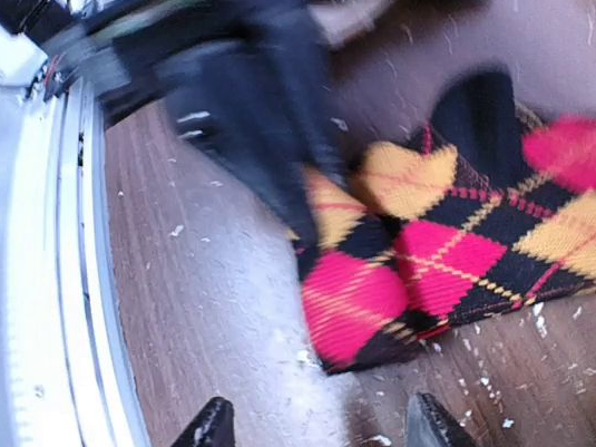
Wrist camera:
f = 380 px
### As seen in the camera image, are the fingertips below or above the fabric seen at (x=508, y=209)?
below

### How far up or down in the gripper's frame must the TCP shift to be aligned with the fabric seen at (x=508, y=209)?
up 3.7 cm

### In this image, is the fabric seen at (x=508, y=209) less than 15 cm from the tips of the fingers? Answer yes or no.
yes

